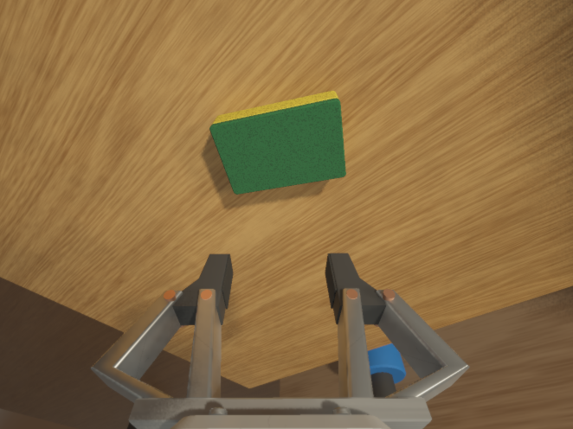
How far away from the viewer does the sponge seen at column 282, row 144 sit?
=> 217 mm
Checking: how far is the spot at pixel column 334, row 35 from the sponge seen at column 282, row 144?
=> 85 mm
Need depth of the spot at pixel column 301, row 85 from the camera.
=> 215 mm
how far away is the spot at pixel column 417, row 171 from the camera in this shot
=> 262 mm
